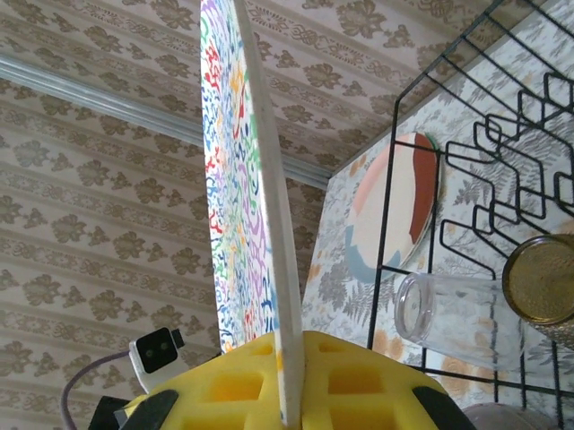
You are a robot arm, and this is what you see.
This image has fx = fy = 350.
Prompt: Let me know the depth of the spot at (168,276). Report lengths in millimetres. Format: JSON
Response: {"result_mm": 833}

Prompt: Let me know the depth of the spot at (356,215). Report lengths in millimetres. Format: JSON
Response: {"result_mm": 673}

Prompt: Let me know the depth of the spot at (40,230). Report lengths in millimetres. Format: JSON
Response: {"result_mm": 773}

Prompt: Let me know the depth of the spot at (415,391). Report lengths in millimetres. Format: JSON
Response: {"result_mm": 61}

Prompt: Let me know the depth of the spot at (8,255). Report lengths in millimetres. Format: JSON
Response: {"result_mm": 744}

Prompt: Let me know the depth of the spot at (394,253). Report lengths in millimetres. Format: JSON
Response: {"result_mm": 503}

